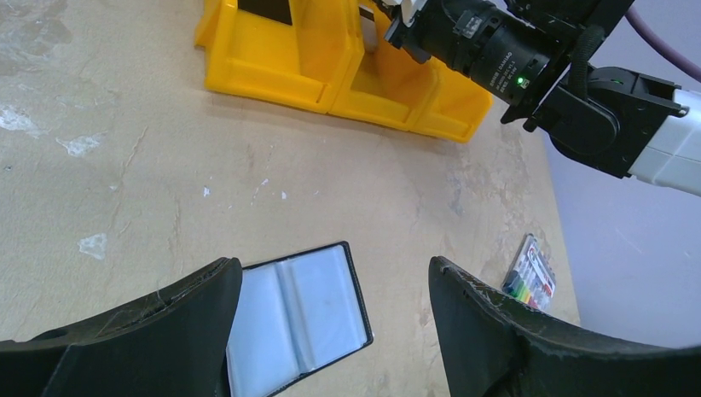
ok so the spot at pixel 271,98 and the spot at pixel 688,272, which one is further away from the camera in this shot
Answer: spot at pixel 688,272
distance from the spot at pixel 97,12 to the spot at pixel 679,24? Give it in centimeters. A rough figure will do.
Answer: 85
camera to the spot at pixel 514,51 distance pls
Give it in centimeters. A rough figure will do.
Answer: 28
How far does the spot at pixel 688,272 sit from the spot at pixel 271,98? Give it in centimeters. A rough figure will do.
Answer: 70
